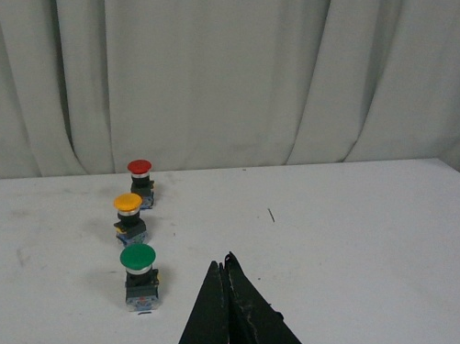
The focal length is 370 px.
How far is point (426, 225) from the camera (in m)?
0.551
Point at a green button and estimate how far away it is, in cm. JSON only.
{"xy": [138, 257], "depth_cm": 39.1}
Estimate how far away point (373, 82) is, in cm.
62.4
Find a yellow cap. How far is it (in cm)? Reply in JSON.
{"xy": [128, 202], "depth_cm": 48.3}
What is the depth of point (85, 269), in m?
0.487
